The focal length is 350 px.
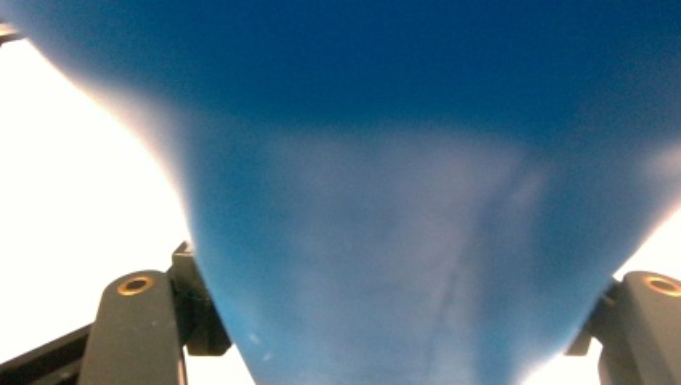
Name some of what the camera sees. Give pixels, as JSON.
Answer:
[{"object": "blue bottle", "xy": [402, 199]}]

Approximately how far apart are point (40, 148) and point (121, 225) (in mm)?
127

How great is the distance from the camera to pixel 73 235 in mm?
202

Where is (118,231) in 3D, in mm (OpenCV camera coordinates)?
(-130, 23, 203)

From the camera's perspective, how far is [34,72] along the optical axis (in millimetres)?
360

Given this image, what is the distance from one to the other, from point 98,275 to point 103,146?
0.405 ft

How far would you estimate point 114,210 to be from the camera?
21.4cm

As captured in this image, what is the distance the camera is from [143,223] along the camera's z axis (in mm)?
206

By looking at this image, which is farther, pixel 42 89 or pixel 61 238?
pixel 42 89

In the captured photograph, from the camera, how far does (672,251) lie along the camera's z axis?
0.177 meters

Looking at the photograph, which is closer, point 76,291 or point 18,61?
point 76,291

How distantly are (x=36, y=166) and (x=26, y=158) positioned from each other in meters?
0.017

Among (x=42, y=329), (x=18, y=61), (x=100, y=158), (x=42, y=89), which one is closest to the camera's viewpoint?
(x=42, y=329)

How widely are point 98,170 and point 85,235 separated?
61mm

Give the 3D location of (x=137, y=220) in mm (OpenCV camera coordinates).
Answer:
(-121, 17, 208)

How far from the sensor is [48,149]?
0.860ft

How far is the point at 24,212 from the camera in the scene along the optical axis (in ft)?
0.712

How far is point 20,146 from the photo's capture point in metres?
0.267
